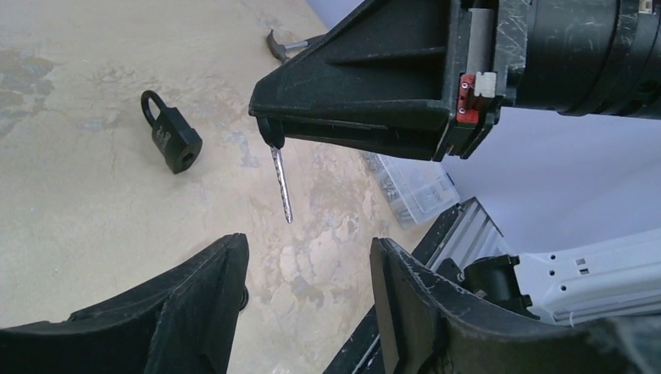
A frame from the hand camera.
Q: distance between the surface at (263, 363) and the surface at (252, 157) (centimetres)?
24.3 centimetres.

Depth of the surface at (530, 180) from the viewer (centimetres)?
66.3 centimetres.

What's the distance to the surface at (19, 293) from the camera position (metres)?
0.280 metres.

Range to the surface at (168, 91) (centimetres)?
44.0 centimetres.

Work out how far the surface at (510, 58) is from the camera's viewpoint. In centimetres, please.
12.3 centimetres.

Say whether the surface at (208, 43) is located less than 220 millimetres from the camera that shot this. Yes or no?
No.

